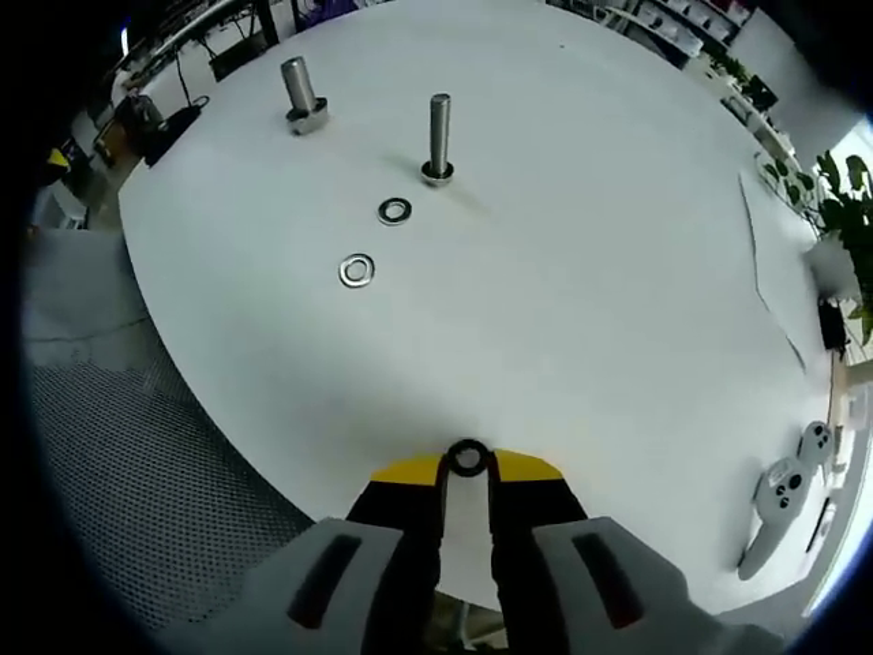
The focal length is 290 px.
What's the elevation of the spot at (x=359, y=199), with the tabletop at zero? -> Approximately 0 millimetres
